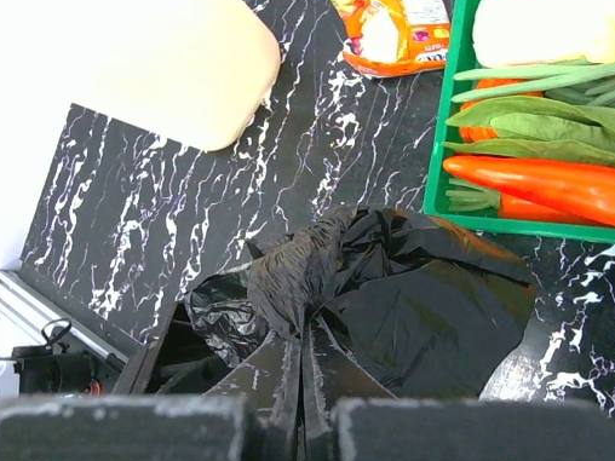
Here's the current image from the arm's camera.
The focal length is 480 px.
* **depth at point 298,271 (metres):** 0.140
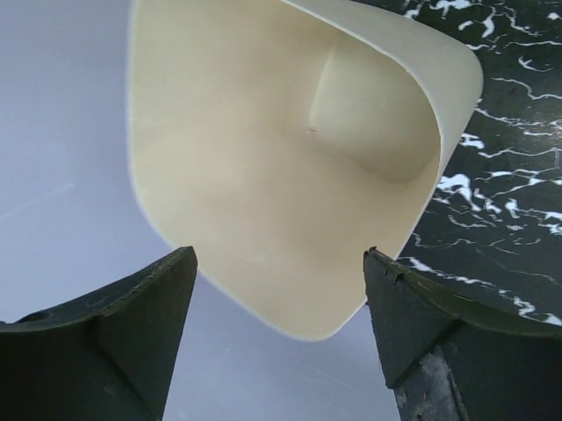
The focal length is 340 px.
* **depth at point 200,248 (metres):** 0.281
